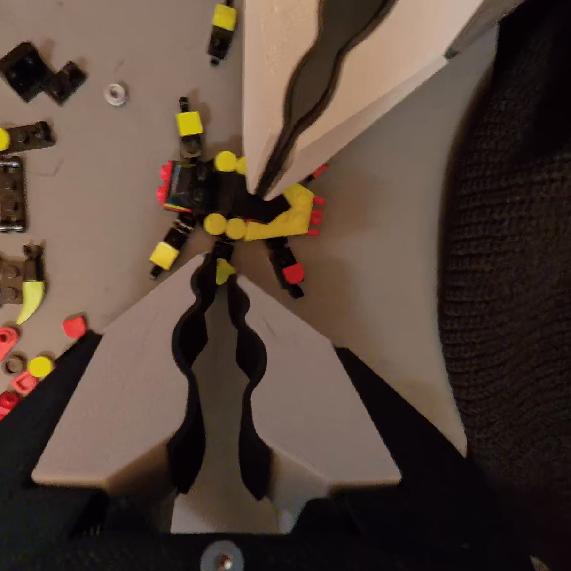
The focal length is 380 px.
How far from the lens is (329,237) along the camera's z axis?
0.588ft

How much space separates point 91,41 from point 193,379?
0.481 ft

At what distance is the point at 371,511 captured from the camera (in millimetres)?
61

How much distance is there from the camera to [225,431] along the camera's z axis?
0.519 ft

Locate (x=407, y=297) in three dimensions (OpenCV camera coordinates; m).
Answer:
(0.056, 0.007, 0.192)

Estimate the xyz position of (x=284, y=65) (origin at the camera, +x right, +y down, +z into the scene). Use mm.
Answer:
(-2, -61, 112)

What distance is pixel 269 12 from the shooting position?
106 mm

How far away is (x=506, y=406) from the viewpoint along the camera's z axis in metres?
0.19

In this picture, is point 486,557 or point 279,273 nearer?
point 486,557

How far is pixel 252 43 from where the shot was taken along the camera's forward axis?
112 mm

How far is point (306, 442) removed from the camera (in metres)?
0.07

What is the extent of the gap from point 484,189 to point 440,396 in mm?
97

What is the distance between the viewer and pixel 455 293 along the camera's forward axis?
0.608 feet

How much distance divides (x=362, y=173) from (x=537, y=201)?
0.07 m

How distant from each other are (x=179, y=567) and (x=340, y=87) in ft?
0.39

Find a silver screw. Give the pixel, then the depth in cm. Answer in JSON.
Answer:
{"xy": [222, 565], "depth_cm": 4.9}
